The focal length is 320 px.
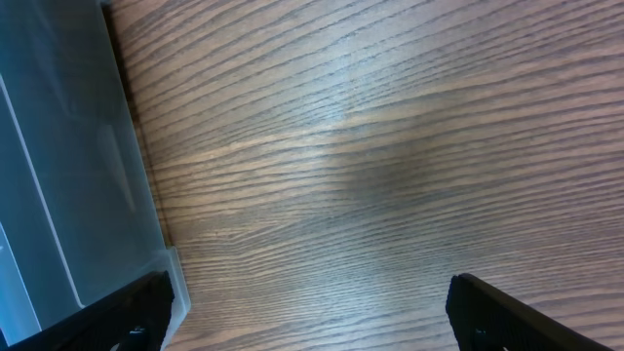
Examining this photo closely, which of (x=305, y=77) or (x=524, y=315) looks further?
(x=305, y=77)

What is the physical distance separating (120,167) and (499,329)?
263 mm

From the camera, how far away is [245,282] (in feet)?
0.91

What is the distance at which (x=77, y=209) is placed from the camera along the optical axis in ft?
0.67

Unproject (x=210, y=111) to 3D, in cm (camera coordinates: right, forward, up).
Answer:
(-7.8, 24.8, 4.9)

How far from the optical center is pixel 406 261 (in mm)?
244

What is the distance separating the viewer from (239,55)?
0.764ft

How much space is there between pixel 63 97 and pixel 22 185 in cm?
6.3

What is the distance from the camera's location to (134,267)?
24.5 cm

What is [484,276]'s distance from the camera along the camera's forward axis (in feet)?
0.77

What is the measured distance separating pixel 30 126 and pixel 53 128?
0.01 meters

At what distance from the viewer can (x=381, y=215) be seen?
0.786ft

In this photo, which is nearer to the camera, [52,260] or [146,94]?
[52,260]

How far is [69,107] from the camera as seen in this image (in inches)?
8.12

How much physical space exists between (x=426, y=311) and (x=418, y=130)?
0.474 feet

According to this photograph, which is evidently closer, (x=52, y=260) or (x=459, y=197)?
(x=52, y=260)

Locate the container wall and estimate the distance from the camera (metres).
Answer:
(67,195), 0.199 metres

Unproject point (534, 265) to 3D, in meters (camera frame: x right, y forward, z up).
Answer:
(0.162, 0.225, -0.066)
